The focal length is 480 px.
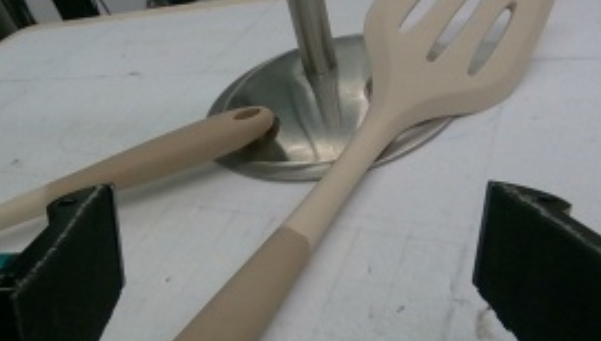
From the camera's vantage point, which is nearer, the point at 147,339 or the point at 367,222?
the point at 147,339

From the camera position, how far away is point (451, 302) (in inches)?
6.32

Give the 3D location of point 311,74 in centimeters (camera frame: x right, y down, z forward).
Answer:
(0.5, -5.3, 26.9)

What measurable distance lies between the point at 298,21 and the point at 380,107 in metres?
0.06

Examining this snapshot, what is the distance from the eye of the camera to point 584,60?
252 millimetres

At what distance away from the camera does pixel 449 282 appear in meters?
0.17

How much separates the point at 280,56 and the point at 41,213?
182 millimetres

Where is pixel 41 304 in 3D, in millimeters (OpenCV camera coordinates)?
(-37, 19, 63)

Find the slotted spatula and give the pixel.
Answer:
(446, 32)

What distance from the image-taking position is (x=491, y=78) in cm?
23.8

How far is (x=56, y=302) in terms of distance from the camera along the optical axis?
6.8 cm

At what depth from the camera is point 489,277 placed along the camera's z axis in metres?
0.10

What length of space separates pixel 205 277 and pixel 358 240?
0.06 m

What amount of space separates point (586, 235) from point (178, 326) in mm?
141

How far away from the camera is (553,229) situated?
82 millimetres

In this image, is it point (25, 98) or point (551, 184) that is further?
point (25, 98)

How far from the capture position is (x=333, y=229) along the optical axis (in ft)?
0.65

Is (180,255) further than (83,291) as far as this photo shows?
Yes
